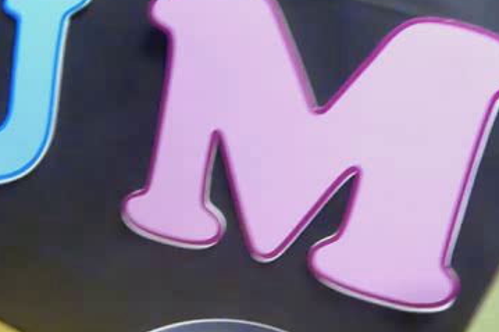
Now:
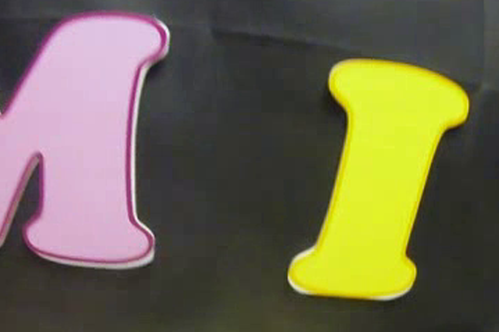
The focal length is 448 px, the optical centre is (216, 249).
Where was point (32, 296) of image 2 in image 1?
[288, 314]
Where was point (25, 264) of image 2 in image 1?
[296, 283]
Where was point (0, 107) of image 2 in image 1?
[318, 101]
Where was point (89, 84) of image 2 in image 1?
[433, 99]
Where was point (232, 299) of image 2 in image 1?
out of view
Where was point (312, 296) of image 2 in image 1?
out of view
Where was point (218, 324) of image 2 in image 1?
out of view
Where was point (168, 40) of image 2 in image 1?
out of view
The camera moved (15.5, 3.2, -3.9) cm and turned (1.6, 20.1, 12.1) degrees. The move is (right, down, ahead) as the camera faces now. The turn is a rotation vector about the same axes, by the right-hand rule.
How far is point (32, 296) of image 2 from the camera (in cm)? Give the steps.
In image 1: (288, 314)
Lens distortion: too large to triangulate
Depth by eye ~ 50.7 cm
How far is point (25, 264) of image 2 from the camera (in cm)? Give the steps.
In image 1: (296, 283)
Lens distortion: too large to triangulate
Depth by eye ~ 48.6 cm
